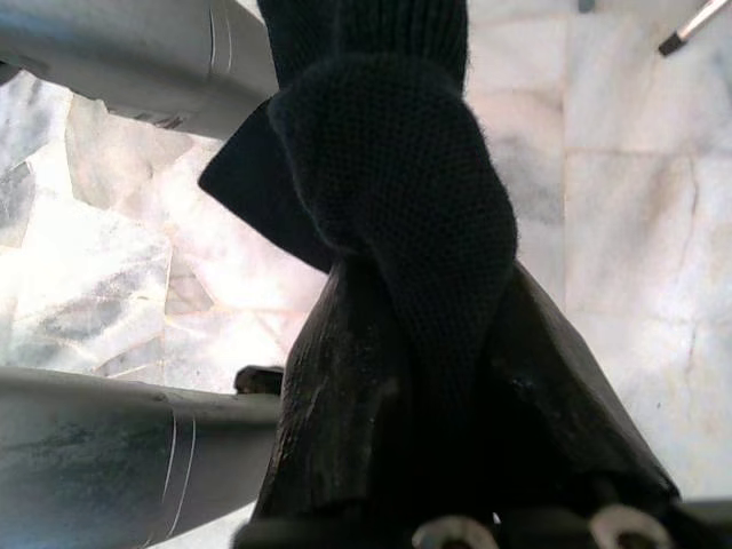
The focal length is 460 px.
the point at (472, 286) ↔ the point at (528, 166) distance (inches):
30.7
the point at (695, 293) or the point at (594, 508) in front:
point at (594, 508)
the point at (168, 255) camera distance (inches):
34.3
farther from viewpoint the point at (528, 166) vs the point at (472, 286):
point at (528, 166)
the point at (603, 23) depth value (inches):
31.5
